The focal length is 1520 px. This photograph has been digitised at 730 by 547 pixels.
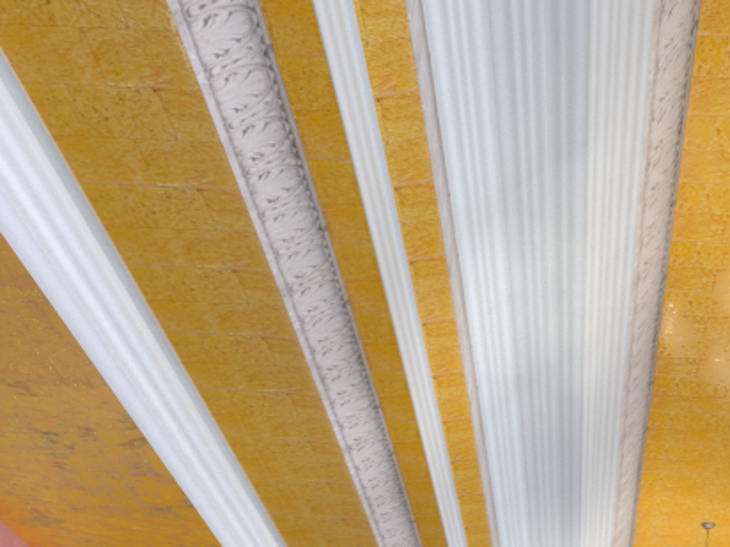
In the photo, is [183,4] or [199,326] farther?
[199,326]

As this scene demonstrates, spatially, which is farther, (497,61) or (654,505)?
(654,505)

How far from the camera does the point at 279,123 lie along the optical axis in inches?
172

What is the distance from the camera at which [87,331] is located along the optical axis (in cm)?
413

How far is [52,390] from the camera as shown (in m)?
4.43

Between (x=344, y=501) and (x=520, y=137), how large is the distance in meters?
1.99

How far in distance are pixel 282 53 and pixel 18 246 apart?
33.3 inches

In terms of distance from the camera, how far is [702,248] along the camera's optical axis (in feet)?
22.3

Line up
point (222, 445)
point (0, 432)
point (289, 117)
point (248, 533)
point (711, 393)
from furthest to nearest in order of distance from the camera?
point (711, 393)
point (222, 445)
point (248, 533)
point (0, 432)
point (289, 117)

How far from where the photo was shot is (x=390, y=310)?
5.27 metres

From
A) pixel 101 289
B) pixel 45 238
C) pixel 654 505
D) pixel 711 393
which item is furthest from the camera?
pixel 654 505

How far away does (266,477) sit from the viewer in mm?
6480

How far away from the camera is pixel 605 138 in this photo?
17.9 ft

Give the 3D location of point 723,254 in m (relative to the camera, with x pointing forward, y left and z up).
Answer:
(6.82, -1.53, 0.10)

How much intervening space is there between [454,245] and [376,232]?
71 cm

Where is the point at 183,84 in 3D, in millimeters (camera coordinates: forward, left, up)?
(4129, 428, 420)

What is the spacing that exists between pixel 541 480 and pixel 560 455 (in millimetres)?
329

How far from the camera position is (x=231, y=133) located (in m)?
4.32

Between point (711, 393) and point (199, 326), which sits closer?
point (199, 326)

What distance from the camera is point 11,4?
3945 mm

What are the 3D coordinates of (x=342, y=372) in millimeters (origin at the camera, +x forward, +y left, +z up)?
(5618, 83, -335)

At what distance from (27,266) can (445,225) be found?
5.93 ft

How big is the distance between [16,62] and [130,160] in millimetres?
423
